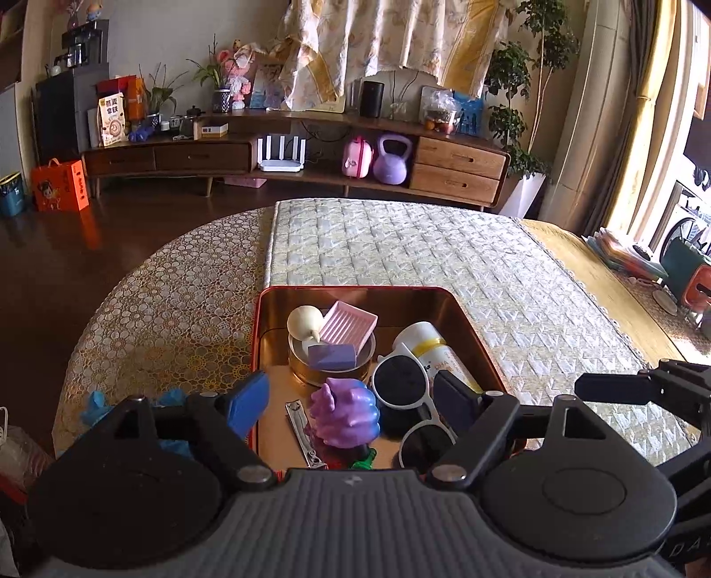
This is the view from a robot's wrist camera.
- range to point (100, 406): 8 inches
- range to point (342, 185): 65 inches
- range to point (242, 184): 71 inches
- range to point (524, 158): 61 inches
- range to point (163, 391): 10 inches
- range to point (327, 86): 59 inches
